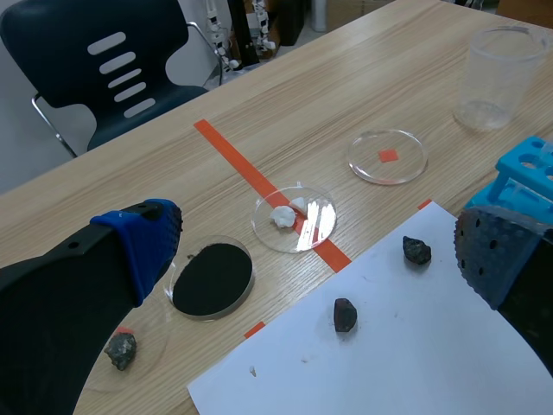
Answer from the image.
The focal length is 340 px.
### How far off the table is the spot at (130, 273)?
209 mm

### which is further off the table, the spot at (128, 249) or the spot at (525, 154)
the spot at (128, 249)

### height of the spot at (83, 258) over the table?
226 mm

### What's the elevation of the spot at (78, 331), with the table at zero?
217 mm

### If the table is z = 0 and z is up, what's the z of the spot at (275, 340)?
0 mm

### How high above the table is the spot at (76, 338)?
217 mm

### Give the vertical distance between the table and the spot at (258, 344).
0 mm

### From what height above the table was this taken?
284 mm

